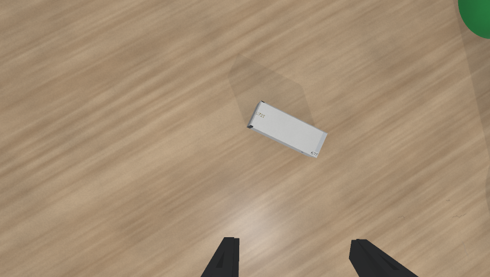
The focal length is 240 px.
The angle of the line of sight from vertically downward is 6 deg.
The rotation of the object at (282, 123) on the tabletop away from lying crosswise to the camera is 25 deg.
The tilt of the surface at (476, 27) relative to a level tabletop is 79 deg.
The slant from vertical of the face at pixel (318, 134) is 90 deg.
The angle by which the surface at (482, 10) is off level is 81 deg.
